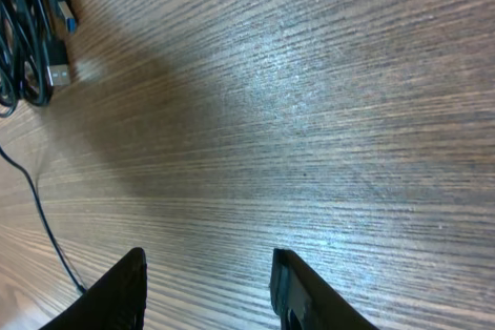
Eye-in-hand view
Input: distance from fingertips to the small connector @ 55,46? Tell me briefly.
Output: Distance is 18.5 cm.
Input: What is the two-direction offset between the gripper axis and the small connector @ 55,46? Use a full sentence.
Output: The gripper should go 10.3 cm to the left and 3.5 cm up.
